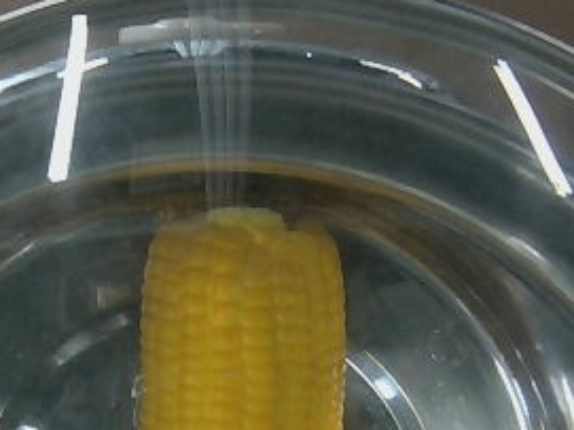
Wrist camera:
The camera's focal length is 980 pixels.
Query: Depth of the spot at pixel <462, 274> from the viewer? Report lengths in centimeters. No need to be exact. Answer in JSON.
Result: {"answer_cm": 25}
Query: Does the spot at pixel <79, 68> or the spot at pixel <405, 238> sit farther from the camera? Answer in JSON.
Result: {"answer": "spot at pixel <405, 238>"}
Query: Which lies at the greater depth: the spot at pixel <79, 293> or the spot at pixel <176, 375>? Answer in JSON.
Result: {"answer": "spot at pixel <79, 293>"}
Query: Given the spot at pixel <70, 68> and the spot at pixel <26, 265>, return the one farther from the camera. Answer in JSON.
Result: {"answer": "spot at pixel <26, 265>"}
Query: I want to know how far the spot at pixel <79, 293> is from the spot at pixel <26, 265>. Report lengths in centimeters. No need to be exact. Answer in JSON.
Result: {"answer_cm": 3}
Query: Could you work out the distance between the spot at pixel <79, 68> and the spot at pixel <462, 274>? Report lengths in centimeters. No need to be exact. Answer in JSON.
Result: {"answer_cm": 11}
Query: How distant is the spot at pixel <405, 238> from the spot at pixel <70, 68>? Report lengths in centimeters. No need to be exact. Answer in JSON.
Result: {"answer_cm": 10}
